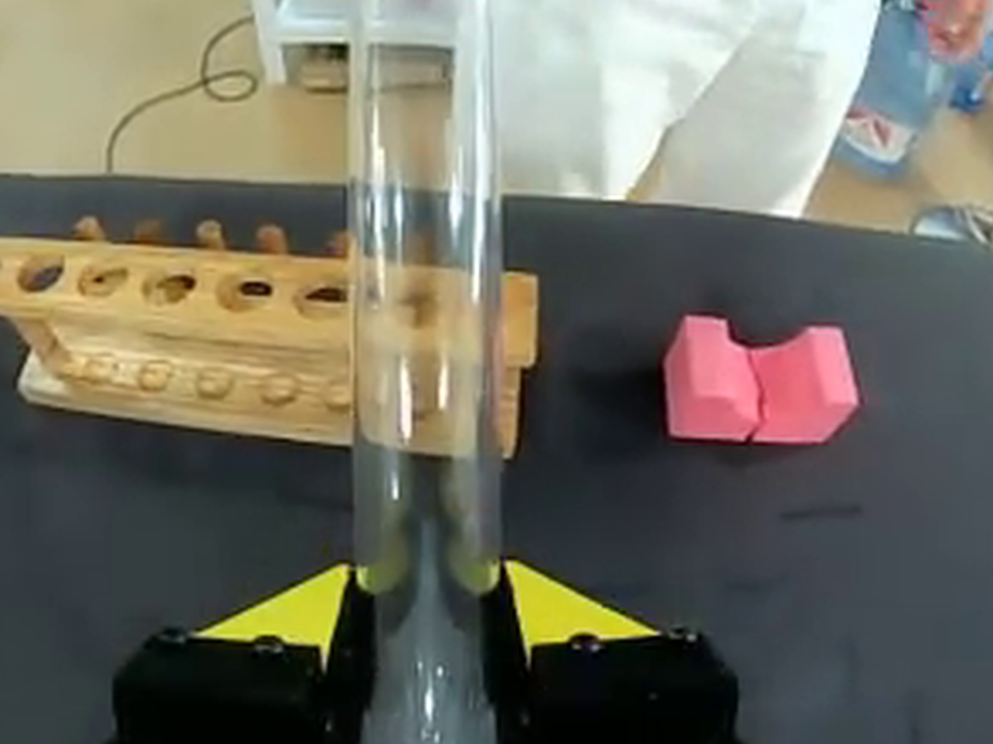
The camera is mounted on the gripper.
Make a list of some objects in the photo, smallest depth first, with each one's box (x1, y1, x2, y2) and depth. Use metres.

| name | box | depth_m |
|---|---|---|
| pink block | [663, 316, 758, 442] | 0.287 |
| pink block | [748, 326, 860, 445] | 0.290 |

